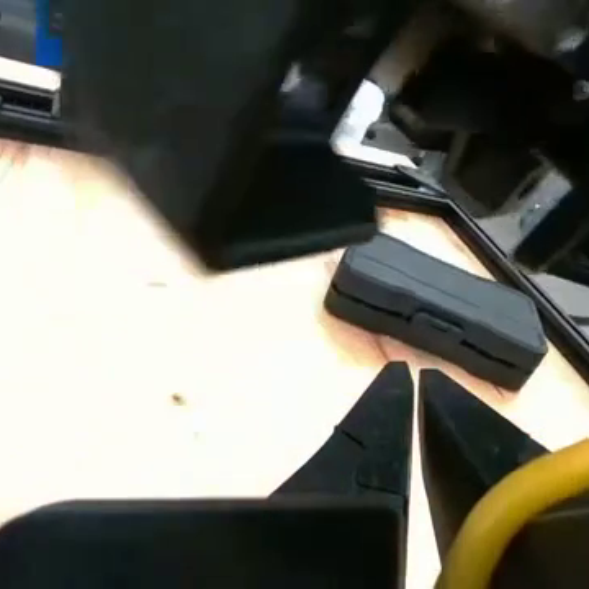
Q: Need the black case at (401, 293)'s length.
A: 0.150 m
Q: Depth of the black case at (401, 293) from the viewer?
A: 0.353 m
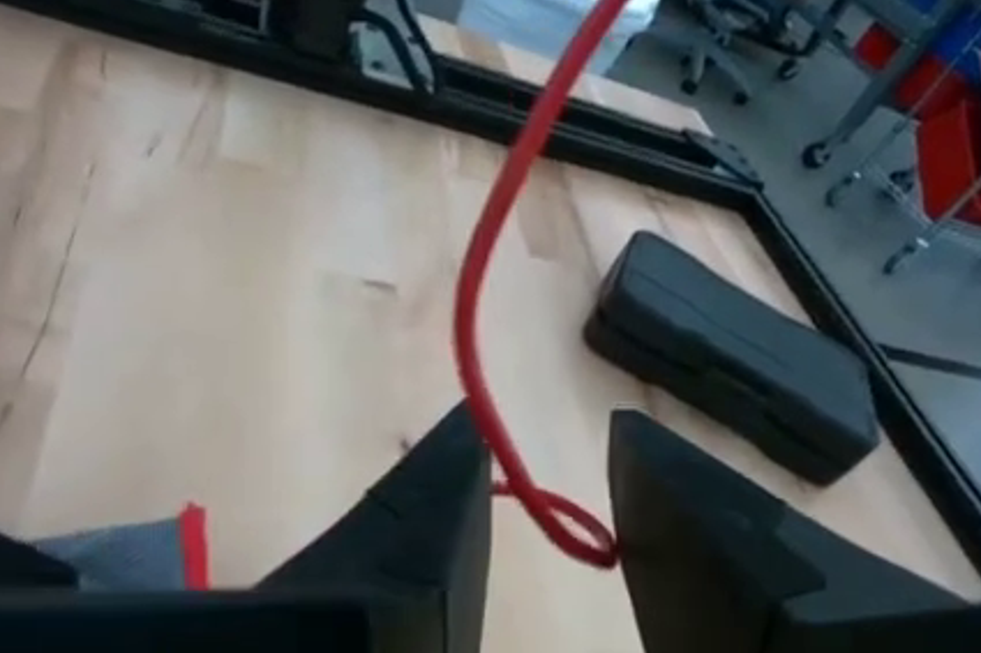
Q: Depth of the black case at (682, 328) from the viewer?
A: 0.377 m
